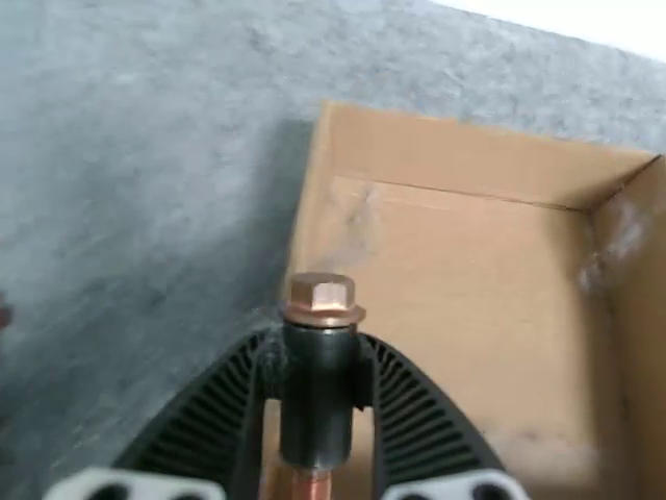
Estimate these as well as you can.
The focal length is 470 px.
The photo places the dark sleeve @ column 314, row 407 at a depth of 112 millimeters.
The photo places the cardboard box @ column 457, row 157 at a depth of 248 millimeters.
The photo places the surface at column 592, row 253 at a depth of 259 millimeters.
